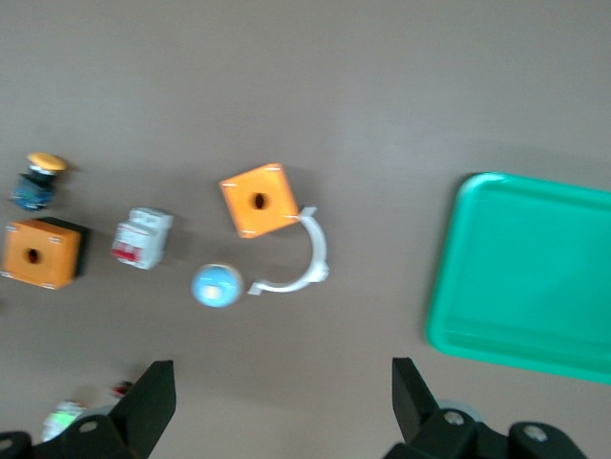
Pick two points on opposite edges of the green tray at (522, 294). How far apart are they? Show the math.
Physical size ≈ 26.3 cm
Edges: (516, 365), (550, 182)
Size in the image = √((550 - 516)² + (365 - 182)²) = 186 px
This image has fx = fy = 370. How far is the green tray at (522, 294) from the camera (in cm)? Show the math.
Distance = focal length × physical size / size in the image = 370 × 26.3 / 186 = 52.3 cm
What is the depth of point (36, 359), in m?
0.586
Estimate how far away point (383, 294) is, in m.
0.544
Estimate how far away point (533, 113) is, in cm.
49.2
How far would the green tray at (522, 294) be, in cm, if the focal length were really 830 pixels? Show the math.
Distance = focal length × physical size / size in the image = 830 × 26.3 / 186 = 117.4 cm
